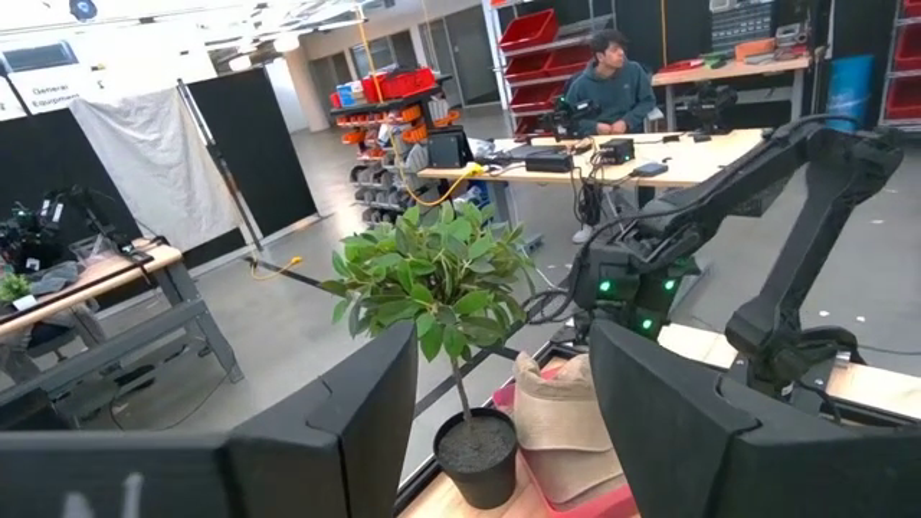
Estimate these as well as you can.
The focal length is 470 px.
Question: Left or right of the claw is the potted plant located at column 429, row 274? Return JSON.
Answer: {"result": "left"}

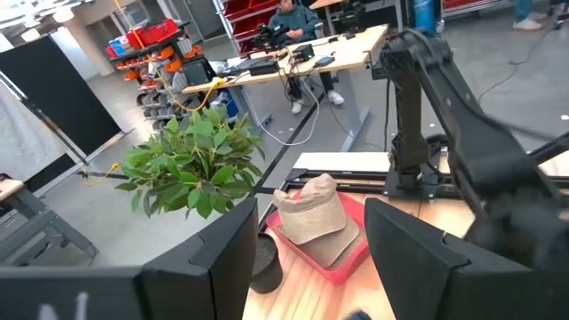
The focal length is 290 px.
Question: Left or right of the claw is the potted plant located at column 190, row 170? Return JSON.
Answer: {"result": "left"}

